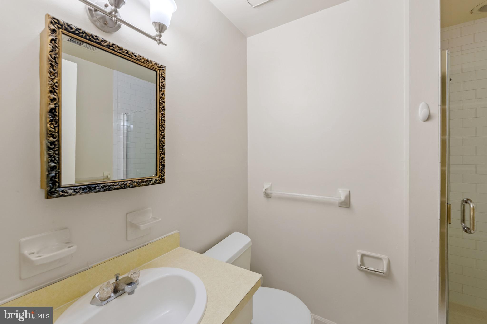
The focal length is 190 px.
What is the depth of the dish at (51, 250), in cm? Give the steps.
Edge pixels: (19, 264), (76, 246)
Physical span ~ 19.7 cm
Apparent span = sqrt((76 - 19)**2 + (264 - 246)**2) = 60 px
Depth = focal length * physical span / apparent span = 190 * 19.7 / 60 = 62.4 cm
